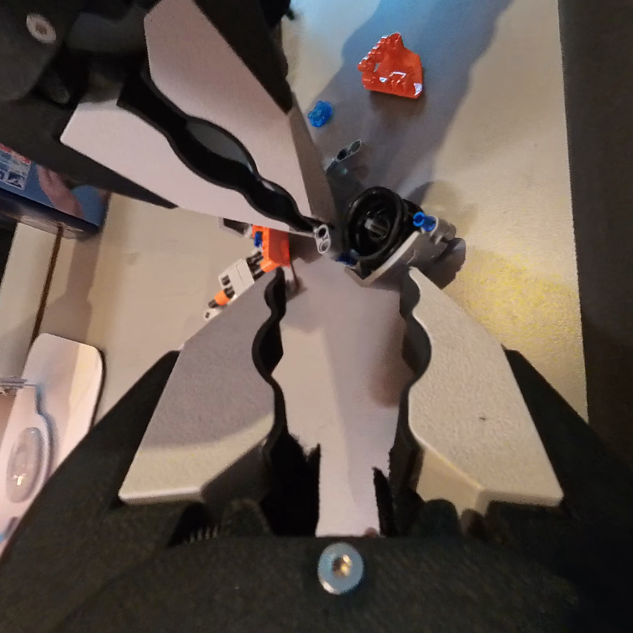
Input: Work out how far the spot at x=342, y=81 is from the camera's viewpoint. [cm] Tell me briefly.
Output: Roughly 22 centimeters.
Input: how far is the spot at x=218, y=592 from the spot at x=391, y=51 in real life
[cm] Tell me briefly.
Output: ~23 centimeters
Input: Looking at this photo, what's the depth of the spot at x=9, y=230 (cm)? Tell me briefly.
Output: The camera is 133 centimeters from the spot at x=9, y=230.
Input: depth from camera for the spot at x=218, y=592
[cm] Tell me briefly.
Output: 5 centimeters, roughly.
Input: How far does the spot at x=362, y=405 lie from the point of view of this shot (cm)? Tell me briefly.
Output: Looks like 17 centimeters.
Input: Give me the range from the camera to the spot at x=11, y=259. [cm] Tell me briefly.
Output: Approximately 55 centimeters.
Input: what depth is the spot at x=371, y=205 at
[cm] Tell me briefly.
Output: It's 15 centimeters away.
